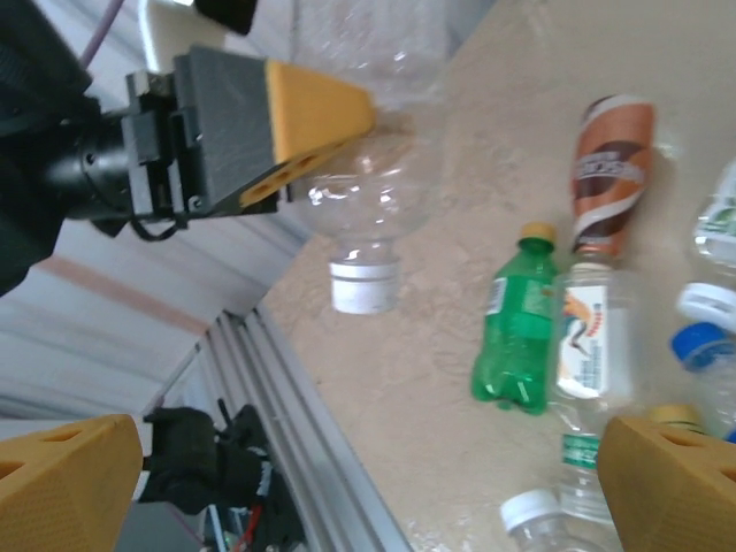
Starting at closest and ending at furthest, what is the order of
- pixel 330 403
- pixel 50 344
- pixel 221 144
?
pixel 221 144 < pixel 330 403 < pixel 50 344

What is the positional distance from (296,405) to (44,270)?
0.397 metres

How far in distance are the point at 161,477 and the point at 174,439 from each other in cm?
3.5

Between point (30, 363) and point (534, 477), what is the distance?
70.4cm

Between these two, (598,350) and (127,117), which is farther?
(598,350)

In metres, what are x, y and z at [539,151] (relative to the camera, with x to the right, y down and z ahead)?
(0.187, -0.131, 0.483)

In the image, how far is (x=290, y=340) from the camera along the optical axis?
617 millimetres

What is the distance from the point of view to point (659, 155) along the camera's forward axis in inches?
15.53

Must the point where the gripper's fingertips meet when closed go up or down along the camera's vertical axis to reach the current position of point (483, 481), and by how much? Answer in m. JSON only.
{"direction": "down", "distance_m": 0.135}

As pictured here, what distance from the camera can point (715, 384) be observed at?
10.69 inches

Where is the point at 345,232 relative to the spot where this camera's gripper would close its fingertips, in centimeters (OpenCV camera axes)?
(-0.9, -5.1, 9.7)

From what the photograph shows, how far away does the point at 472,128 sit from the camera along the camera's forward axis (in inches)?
22.47

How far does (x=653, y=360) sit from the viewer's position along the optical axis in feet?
1.072

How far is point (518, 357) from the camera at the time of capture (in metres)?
0.338

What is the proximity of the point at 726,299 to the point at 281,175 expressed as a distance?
0.285m

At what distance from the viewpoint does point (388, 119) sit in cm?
17.5

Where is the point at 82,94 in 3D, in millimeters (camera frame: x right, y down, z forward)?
(-138, -87, 219)

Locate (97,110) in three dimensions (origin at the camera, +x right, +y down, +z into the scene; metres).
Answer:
(-0.135, -0.082, 0.227)

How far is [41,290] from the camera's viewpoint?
2.051 feet

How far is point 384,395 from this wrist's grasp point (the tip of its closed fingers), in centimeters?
38.8

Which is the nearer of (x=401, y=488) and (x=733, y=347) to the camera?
(x=733, y=347)

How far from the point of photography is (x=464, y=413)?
1.324ft

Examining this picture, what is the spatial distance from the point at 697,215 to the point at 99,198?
416 mm

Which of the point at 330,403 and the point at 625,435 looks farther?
the point at 330,403

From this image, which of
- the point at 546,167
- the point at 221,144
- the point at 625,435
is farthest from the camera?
the point at 546,167

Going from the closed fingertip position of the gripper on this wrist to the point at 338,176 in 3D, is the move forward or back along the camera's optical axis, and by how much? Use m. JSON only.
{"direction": "forward", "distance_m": 0.089}

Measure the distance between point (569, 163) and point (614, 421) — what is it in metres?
0.419
